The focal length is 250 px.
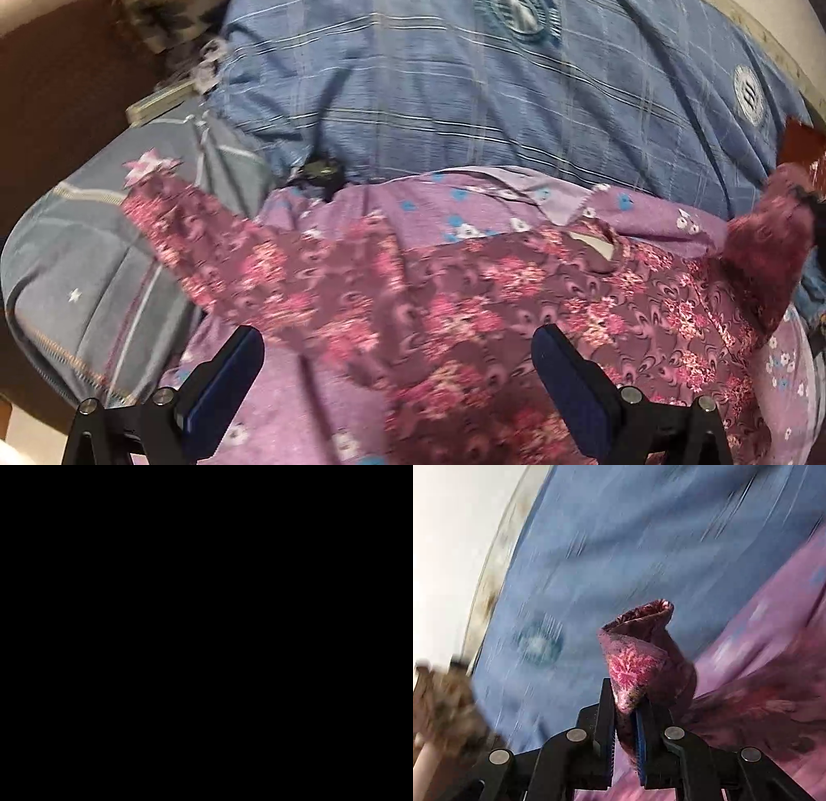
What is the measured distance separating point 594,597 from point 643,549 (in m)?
0.135

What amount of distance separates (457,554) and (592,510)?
0.648 m

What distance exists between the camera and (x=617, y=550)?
1.395 feet

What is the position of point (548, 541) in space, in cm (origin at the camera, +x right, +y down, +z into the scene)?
(-14.9, -19.1, 49.0)

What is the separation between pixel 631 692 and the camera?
0.345 ft

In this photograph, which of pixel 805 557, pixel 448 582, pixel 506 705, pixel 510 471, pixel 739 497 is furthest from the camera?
pixel 448 582

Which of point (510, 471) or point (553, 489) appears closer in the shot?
point (553, 489)

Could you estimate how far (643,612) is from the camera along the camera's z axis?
0.135 meters

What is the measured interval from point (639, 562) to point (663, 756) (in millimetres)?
383

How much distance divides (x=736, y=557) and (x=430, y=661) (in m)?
1.447

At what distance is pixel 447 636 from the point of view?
38.07 inches

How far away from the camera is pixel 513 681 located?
0.673 meters

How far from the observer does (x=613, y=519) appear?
1.325 ft

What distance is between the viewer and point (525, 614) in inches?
22.45

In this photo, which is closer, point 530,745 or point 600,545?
point 600,545

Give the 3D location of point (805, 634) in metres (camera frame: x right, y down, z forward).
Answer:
(0.238, 0.005, 0.259)

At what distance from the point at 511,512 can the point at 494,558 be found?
0.176m

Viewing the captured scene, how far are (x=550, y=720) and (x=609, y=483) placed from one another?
612 millimetres

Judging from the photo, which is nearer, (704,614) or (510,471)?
(704,614)

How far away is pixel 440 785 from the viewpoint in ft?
2.005

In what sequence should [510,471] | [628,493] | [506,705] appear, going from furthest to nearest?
[506,705] → [510,471] → [628,493]

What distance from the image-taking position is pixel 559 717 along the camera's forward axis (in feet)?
2.117

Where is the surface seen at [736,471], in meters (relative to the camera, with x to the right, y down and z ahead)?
(0.178, -0.241, 0.293)
